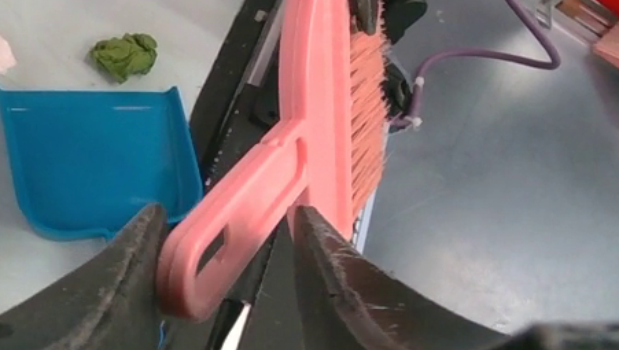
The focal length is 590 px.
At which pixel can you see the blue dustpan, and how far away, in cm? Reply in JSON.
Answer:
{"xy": [94, 157], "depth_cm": 37.3}

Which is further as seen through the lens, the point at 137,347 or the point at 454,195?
the point at 454,195

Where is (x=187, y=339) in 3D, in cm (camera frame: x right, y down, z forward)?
(-7.5, 9.9, 35.5)

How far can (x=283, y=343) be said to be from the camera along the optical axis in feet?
1.256

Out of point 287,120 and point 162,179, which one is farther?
point 162,179

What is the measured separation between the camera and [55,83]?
15.14 inches

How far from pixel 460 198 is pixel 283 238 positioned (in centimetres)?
18.4

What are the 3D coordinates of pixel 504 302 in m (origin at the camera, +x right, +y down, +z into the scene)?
(0.153, 0.101, 0.495)

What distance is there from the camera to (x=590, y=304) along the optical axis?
0.545 m

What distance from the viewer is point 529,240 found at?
542 millimetres

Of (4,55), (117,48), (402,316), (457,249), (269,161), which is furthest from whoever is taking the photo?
(457,249)

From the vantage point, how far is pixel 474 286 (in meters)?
0.487

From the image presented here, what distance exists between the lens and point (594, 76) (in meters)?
0.728

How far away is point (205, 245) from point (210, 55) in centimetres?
35.8

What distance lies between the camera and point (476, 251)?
0.505 m

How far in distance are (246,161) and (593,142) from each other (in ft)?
1.969

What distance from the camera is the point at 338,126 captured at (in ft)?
0.697

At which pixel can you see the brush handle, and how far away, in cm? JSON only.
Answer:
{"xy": [246, 213], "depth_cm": 14.9}

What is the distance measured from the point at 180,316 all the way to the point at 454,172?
1.438 ft
